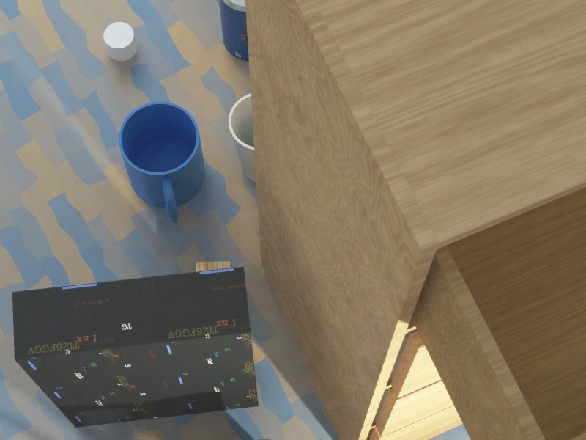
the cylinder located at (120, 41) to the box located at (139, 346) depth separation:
40.3 centimeters
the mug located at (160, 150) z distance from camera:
133.8 centimeters
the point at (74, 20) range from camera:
140.4 centimeters
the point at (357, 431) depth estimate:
107.4 centimeters
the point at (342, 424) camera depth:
115.7 centimeters
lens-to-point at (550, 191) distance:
59.7 centimeters
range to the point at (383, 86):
61.9 centimeters
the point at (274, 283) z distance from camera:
124.9 centimeters
